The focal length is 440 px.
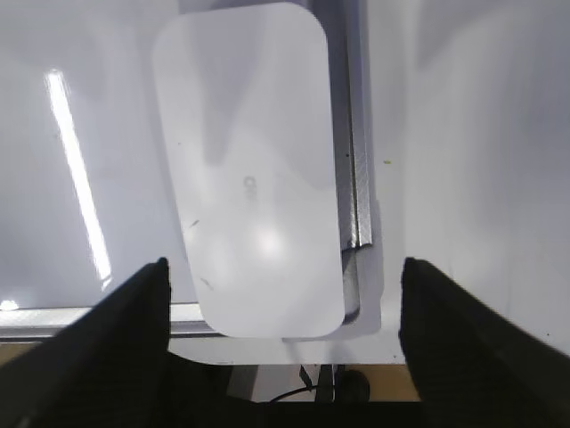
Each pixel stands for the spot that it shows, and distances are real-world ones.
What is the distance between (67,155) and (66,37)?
2.01 inches

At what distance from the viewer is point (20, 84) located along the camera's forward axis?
0.189 meters

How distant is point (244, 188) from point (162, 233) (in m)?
0.065

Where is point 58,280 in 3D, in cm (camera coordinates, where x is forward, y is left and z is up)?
(22.3, 11.6, -4.2)

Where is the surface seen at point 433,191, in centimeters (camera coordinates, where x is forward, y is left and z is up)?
(19.6, -6.6, 0.3)

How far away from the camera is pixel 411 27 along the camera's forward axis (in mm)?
173

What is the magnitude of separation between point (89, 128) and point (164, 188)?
0.134ft

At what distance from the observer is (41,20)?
17.9 centimetres

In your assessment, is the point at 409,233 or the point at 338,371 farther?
the point at 338,371

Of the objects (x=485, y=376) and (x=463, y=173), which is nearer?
(x=485, y=376)

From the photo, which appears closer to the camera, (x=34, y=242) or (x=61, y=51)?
(x=61, y=51)

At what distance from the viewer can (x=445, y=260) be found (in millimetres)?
208

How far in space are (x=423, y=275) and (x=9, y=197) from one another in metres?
0.196

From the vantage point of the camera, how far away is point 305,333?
184 mm

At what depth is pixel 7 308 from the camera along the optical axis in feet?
0.760

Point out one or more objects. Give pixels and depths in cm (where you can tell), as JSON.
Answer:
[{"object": "eraser", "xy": [249, 170], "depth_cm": 15.5}, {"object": "dark cable", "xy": [307, 388]}]

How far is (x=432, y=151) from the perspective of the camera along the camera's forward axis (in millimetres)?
190

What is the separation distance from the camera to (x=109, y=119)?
19.1 cm
